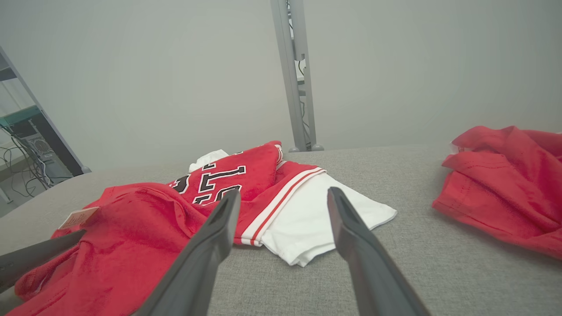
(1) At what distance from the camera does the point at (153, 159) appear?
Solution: 0.775 m
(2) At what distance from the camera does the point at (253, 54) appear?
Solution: 0.562 m
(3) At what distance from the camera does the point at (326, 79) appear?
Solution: 0.560 m
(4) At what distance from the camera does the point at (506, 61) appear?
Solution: 0.438 m
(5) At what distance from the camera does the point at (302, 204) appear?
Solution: 0.246 m
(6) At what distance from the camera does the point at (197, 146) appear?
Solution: 0.725 m
